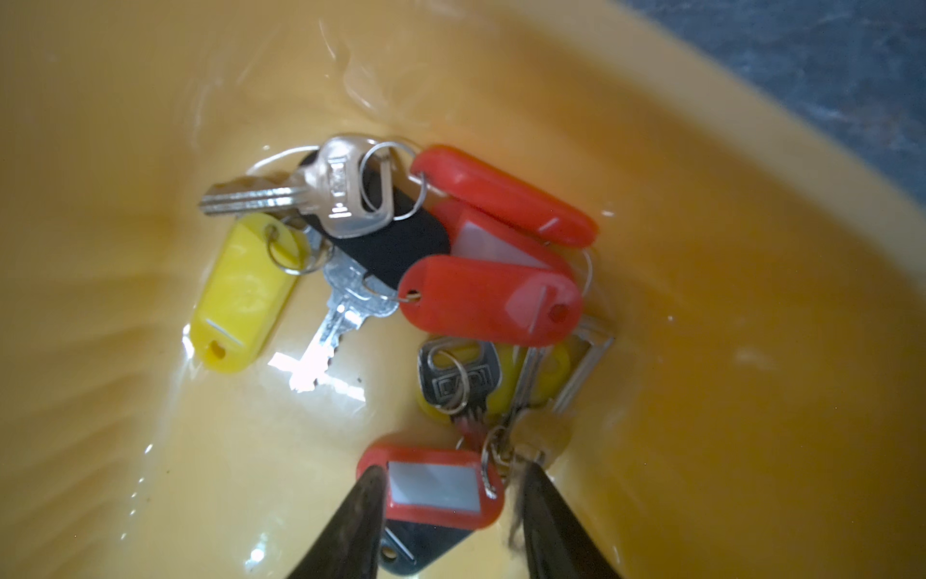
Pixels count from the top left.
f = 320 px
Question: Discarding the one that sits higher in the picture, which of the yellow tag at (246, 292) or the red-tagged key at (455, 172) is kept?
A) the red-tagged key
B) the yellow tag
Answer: B) the yellow tag

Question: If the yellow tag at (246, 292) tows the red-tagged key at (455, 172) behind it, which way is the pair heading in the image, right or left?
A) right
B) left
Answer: B) left

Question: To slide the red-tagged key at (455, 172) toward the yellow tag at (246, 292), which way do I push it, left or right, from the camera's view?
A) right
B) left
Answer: B) left

